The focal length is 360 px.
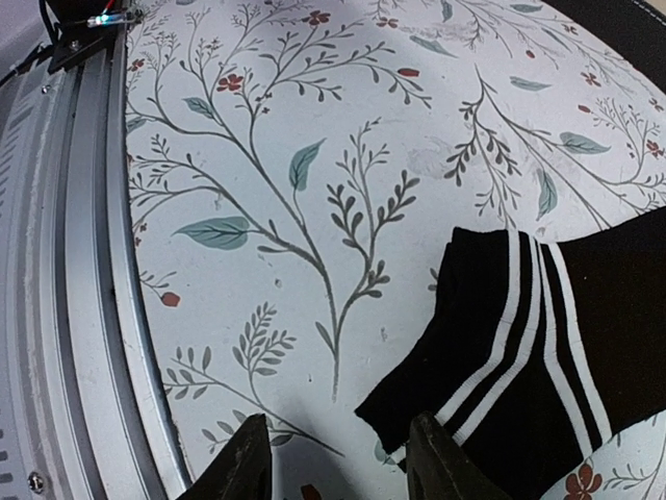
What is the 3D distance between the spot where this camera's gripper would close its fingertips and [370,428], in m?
0.015

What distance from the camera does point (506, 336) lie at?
101mm

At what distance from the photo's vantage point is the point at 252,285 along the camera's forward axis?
0.126 meters

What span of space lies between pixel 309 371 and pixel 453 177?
3.67 inches

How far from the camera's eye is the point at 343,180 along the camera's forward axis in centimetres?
14.1

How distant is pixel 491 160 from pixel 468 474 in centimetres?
12.3

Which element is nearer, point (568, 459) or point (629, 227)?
point (568, 459)

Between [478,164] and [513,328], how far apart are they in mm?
72

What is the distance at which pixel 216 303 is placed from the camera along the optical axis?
12.4cm

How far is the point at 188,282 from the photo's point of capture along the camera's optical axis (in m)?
0.129

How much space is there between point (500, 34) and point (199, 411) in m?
0.255

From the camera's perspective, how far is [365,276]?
0.407 feet

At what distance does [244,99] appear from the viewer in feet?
0.553

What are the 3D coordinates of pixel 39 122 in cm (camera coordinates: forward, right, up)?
(18.8, -21.9, 9.3)

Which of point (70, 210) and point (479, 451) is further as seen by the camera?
point (70, 210)

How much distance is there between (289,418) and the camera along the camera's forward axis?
10.6cm

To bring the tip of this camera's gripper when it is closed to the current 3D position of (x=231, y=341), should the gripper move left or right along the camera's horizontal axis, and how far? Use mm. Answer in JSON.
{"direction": "left", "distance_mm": 38}

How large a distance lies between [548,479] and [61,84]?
376 millimetres

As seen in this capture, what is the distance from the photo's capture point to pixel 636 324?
3.88 inches

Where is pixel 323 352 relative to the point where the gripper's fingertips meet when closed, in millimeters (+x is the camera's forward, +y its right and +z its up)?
(21, -5, 17)

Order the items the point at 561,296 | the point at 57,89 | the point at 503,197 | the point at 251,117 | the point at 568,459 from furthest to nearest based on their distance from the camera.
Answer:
1. the point at 57,89
2. the point at 251,117
3. the point at 503,197
4. the point at 561,296
5. the point at 568,459

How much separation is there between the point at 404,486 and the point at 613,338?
9.0cm

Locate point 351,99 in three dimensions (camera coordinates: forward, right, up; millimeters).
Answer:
(161, 8, 71)

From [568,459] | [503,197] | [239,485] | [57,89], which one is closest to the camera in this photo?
[239,485]

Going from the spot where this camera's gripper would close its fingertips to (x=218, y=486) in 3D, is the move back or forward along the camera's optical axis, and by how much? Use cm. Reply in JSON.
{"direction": "back", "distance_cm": 3.6}

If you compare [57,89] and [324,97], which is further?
[57,89]

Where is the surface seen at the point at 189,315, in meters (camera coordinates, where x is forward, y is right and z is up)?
(0.123, -0.054, -0.025)
